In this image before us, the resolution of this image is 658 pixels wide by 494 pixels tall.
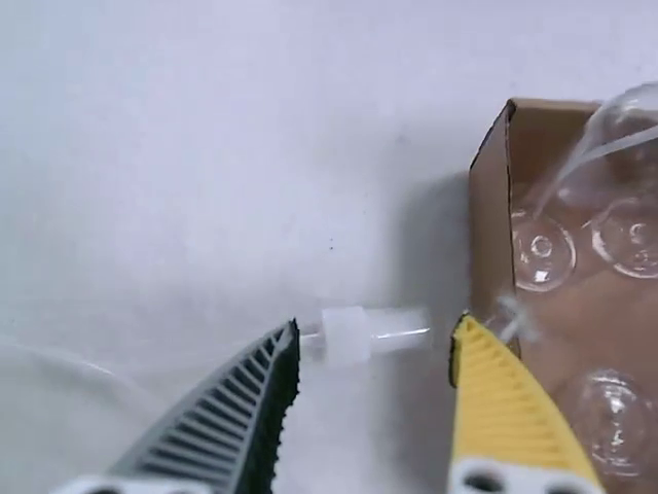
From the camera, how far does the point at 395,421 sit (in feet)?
0.572

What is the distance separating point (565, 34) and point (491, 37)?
39mm

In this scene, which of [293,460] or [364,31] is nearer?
[293,460]

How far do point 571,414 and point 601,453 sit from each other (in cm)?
1.7

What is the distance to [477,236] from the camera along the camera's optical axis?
19.0 centimetres

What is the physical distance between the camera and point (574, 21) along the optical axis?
0.240 metres

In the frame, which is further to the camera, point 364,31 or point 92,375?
point 364,31

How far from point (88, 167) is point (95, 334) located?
2.88 inches

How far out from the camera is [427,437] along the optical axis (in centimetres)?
17.3

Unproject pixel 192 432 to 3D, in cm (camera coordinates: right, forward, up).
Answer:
(-2.5, 8.6, -3.4)

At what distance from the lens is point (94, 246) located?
190mm

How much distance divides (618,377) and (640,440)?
24mm

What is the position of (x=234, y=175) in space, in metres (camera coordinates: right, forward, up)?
(-0.042, 0.204, 0.032)

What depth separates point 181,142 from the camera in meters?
0.207

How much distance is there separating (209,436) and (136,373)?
4.12 inches

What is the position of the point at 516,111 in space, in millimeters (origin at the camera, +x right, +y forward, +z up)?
(67, 169, 49)

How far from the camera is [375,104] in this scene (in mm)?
218

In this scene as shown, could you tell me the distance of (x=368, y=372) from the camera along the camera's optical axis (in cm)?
18.0

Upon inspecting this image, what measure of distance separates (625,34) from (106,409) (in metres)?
0.297

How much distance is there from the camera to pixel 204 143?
208mm
